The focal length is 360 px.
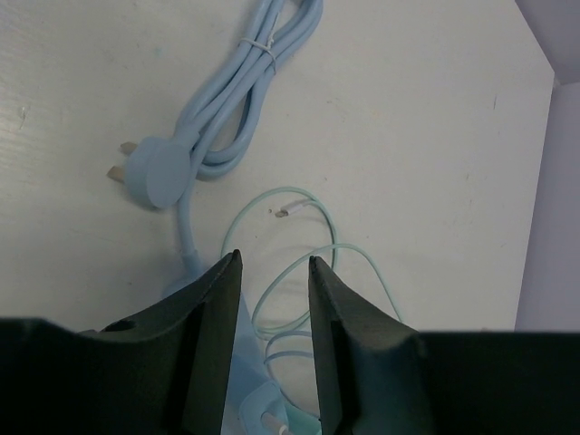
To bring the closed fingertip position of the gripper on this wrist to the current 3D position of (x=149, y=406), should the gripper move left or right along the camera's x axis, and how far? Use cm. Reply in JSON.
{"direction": "left", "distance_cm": 1.8}

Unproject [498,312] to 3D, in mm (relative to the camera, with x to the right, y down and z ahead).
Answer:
(358, 157, 599)

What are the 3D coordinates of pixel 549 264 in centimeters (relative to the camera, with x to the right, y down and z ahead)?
(51.9, 8.8, 69.7)

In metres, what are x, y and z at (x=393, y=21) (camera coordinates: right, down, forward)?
(0.105, -0.199, 0.353)

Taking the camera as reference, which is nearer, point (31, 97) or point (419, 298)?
point (31, 97)

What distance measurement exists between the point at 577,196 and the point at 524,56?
0.304 meters

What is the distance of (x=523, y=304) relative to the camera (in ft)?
2.356

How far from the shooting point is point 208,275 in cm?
11.4

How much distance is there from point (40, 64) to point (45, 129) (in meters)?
0.032

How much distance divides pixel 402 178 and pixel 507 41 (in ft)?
1.103

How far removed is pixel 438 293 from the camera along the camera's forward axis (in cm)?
45.8

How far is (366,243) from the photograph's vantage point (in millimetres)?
357

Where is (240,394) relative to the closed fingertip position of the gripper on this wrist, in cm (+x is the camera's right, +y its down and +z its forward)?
(-2.1, 7.9, 4.6)

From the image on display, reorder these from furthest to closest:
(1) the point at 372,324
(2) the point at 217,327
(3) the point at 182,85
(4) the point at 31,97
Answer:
(3) the point at 182,85 → (4) the point at 31,97 → (2) the point at 217,327 → (1) the point at 372,324

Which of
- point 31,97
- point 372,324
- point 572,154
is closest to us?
point 372,324

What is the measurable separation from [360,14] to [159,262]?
277mm

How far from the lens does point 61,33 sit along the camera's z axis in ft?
0.598

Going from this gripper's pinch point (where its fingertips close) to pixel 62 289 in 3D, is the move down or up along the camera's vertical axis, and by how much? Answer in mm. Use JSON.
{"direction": "down", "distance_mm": 21}

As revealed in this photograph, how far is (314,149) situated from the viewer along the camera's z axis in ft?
0.987

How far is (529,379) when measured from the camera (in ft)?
0.103

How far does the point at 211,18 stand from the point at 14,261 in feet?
0.611

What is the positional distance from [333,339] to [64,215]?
17.8cm

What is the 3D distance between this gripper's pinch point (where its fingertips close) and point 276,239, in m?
0.135

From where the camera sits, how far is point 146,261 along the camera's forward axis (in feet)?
0.724

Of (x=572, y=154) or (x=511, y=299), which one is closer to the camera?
(x=511, y=299)

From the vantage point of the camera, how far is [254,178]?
0.266 m

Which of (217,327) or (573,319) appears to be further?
(573,319)
